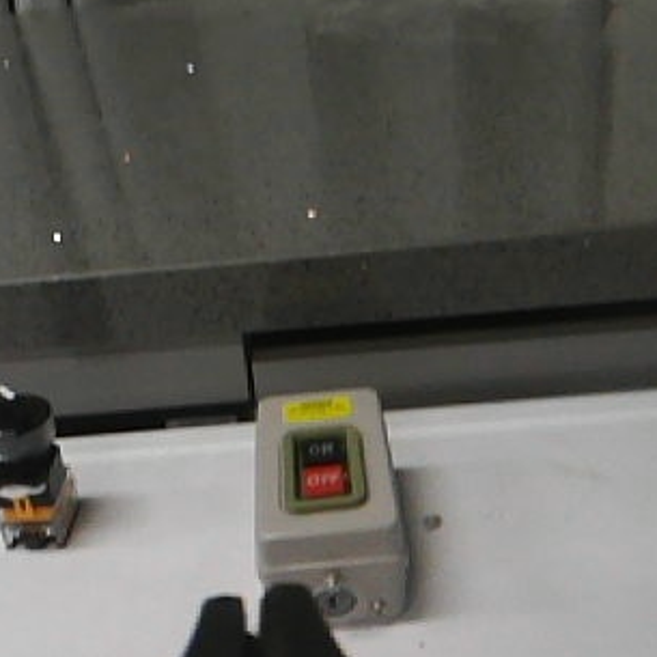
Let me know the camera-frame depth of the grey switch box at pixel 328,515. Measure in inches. 16.3 inches.
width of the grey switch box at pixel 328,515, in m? 0.055 meters.
